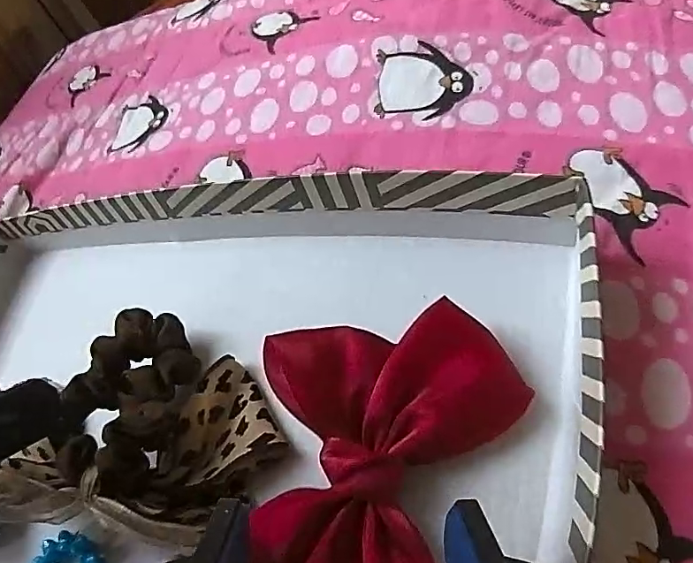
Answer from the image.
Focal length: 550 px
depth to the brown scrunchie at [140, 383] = 19.1cm
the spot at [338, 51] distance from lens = 30.0cm
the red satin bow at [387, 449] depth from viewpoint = 15.6cm
